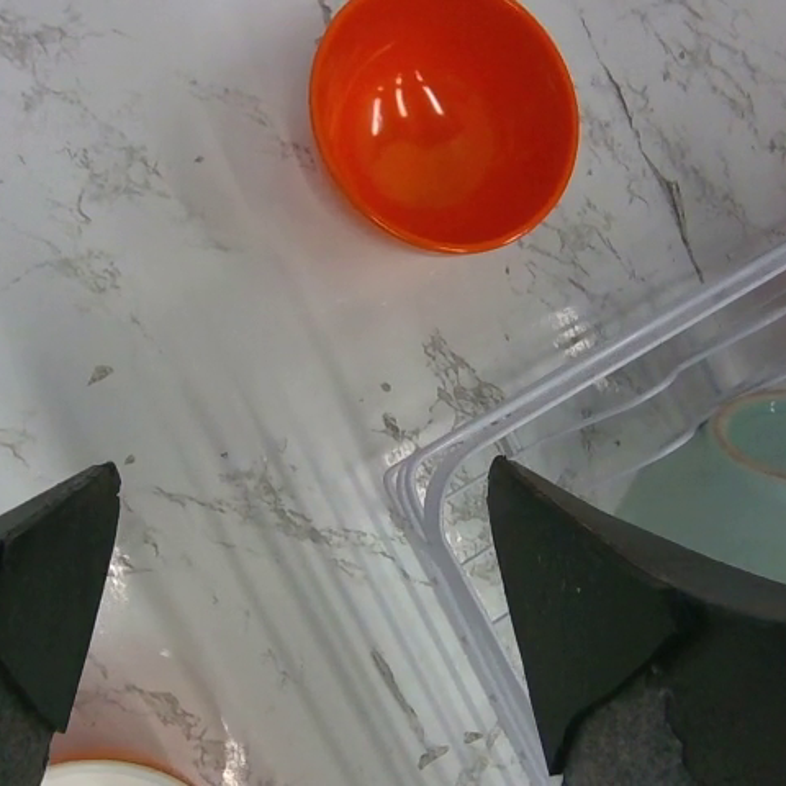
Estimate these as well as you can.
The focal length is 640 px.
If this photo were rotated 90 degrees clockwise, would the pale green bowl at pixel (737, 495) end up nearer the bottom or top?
bottom
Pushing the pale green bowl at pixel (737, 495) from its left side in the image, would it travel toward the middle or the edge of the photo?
the edge
